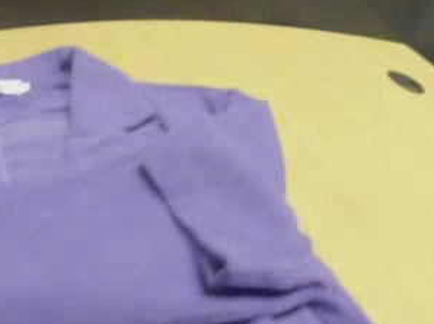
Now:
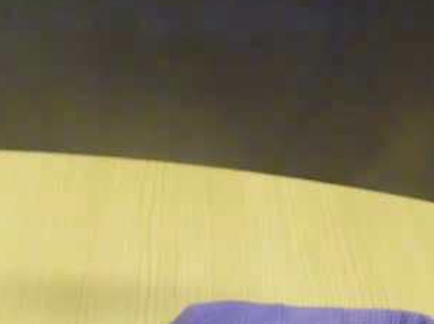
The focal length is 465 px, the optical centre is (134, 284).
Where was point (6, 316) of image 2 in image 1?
out of view
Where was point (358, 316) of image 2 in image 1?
[26, 60]
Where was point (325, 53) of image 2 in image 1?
out of view
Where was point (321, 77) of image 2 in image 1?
out of view
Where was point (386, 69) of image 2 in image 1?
out of view
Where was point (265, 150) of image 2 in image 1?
out of view
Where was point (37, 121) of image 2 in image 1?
out of view
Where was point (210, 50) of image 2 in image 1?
out of view
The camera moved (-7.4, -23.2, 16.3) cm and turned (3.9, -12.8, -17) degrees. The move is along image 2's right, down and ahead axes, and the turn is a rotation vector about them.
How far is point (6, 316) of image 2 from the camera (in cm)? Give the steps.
In image 1: out of view, so can't triangulate
Depth ≈ 24.9 cm
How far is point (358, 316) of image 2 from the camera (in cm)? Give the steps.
In image 1: (26, 60)
Lens distortion: too large to triangulate
Depth ≈ 22.8 cm
